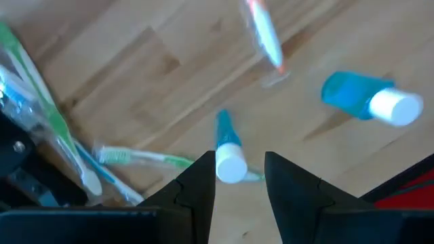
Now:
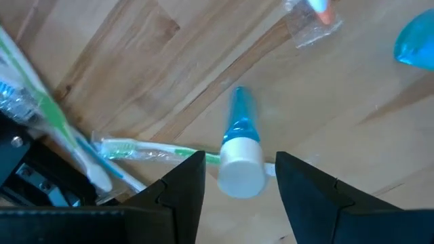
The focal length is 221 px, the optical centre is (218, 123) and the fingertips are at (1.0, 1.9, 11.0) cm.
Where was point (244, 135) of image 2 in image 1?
[233, 143]
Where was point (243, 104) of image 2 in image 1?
[227, 123]
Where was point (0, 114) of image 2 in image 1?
[7, 121]
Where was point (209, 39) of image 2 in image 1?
[201, 75]
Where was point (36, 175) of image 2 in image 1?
[30, 179]
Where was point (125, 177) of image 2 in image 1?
[116, 182]
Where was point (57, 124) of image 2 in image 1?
[60, 132]
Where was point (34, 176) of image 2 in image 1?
[28, 180]
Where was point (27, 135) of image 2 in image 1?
[30, 141]
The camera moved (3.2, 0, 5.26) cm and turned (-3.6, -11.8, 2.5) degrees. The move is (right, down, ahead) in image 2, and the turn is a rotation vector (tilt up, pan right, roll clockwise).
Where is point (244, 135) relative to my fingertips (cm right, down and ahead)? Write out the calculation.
In image 1: (233, 143)
Lens distortion: small
Corrected for the turn = (233, 143) rotated by (3.6, 11.8, -2.5) degrees = (280, 128)
Shift in x = 280 - 244 = 36 px
Pixels from centre = 280 - 218 = 62 px
Depth = (focal length * move right - pixels from centre * move ahead) / shift = (221 * 3.2 - 62 * 5.26) / 36 = (707.2 - 326.12) / 36 = 381.08 / 36 = 10.6 cm
Right of the camera = (x - centre x) * depth / focal length = (244 - 218) * 10.6 / 221 = 1.2 cm
Down from the camera = (y - centre y) * depth / focal length = (135 - 123) * 10.6 / 221 = 0.6 cm
Offset = (right, down, depth) - fingertips = (1.2, 0.6, 10.6) - (1.0, 1.9, 11.0) = (0.2, -1.3, -0.4) cm
Between the fingers? maybe
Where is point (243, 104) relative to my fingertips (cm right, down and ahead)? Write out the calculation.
In image 1: (227, 123)
Lens distortion: small
Corrected for the turn = (227, 123) rotated by (3.6, 11.8, -2.5) degrees = (273, 107)
Shift in x = 273 - 243 = 30 px
Pixels from centre = 273 - 218 = 55 px
Depth = (focal length * move right - pixels from centre * move ahead) / shift = (221 * 3.2 - 55 * 5.26) / 30 = (707.2 - 289.3) / 30 = 417.9 / 30 = 13.9 cm
Right of the camera = (x - centre x) * depth / focal length = (243 - 218) * 13.9 / 221 = 1.6 cm
Down from the camera = (y - centre y) * depth / focal length = (104 - 123) * 13.9 / 221 = -1.2 cm
Offset = (right, down, depth) - fingertips = (1.6, -1.2, 13.9) - (1.0, 1.9, 11.0) = (0.6, -3.1, 2.9) cm
Between the fingers? no
